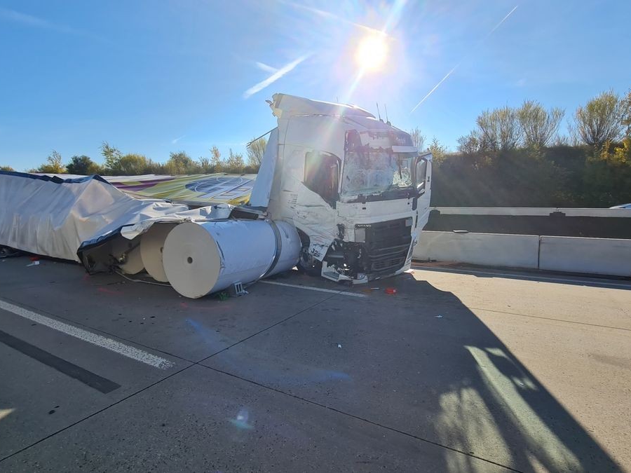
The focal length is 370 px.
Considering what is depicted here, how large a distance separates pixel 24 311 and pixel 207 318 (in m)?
2.78

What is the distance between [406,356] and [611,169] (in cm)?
2435

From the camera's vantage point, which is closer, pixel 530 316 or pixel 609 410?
pixel 609 410

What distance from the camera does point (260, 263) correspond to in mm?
5978

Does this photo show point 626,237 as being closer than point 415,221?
No

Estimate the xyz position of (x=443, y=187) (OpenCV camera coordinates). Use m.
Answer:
(8.58, -3.32, 25.40)

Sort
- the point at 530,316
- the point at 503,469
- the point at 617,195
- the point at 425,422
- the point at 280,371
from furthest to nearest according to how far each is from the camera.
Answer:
the point at 617,195, the point at 530,316, the point at 280,371, the point at 425,422, the point at 503,469

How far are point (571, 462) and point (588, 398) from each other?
1.01 m

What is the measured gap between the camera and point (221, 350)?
396 cm

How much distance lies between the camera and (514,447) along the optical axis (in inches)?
98.6

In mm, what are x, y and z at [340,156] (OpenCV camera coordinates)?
(412, -1373, 6365)

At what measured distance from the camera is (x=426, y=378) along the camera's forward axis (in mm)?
3437

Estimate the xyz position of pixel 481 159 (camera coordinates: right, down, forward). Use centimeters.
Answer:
(1117, -523, 2561)

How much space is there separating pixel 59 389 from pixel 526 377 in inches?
165

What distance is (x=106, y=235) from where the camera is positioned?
19.3 ft

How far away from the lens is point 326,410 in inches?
114

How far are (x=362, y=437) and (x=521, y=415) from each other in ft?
4.15

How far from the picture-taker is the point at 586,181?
2223 centimetres

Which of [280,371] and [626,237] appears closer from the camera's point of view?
[280,371]

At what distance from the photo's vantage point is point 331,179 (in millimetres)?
6381

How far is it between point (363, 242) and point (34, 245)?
25.1 ft

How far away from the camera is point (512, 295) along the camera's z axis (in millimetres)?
6383

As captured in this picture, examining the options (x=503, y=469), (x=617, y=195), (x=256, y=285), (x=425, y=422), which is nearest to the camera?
(x=503, y=469)
